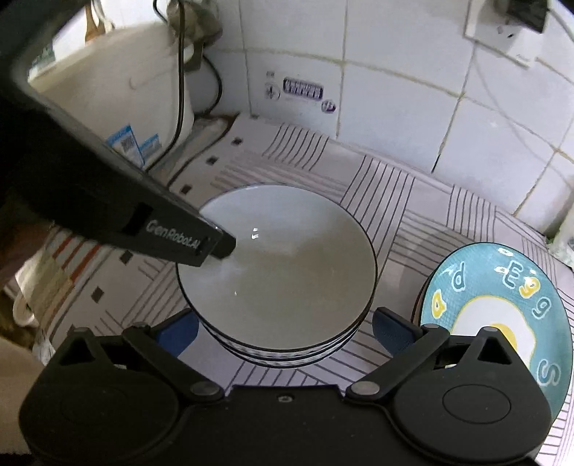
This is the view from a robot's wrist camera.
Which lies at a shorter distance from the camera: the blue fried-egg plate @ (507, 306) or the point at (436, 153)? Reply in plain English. the blue fried-egg plate @ (507, 306)
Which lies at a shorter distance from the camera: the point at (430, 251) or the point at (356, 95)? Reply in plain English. the point at (430, 251)
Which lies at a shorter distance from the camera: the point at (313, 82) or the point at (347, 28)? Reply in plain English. the point at (347, 28)
